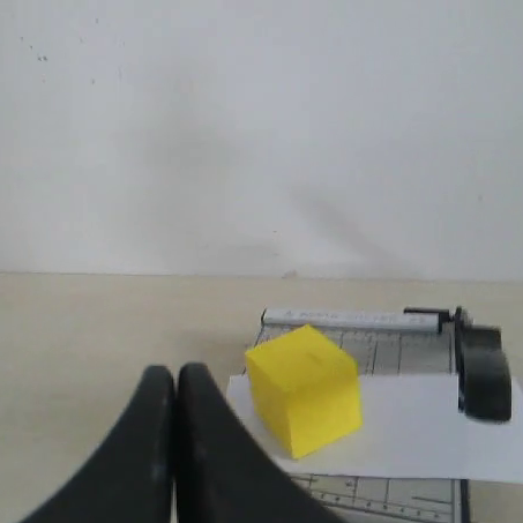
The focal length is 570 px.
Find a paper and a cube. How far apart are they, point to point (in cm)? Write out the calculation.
Paper: at (415, 435), depth ≈ 41.4 cm
Cube: at (304, 383), depth ≈ 40.0 cm
Offset across the image ≈ 9.2 cm
Depth offset = 41.4 − 40.0 = 1.4 cm
Distance = √(offset across the image² + depth offset²) = √(9.2² + 1.4²) = 9.3 cm
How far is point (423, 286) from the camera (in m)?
0.66
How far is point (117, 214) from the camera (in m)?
0.80
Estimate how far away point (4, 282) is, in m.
0.93
